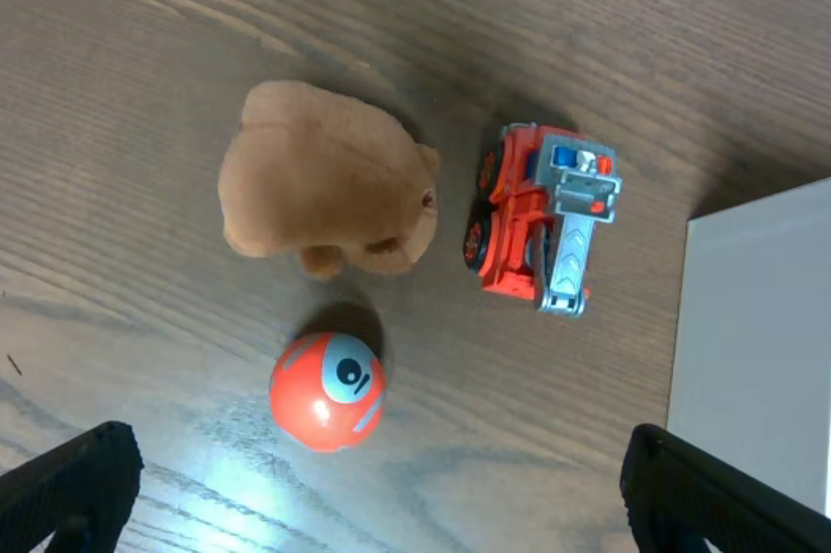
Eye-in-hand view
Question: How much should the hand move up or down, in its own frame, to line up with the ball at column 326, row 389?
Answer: Move the gripper 8.0 cm down.

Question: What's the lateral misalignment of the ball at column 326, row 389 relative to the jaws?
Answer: It comes to 2.1 cm to the left.

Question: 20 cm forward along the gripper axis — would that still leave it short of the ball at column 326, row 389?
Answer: no

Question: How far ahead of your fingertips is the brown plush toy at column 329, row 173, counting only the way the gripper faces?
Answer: The brown plush toy at column 329, row 173 is 14.0 cm ahead.

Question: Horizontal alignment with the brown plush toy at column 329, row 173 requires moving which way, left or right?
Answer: Hmm, left.

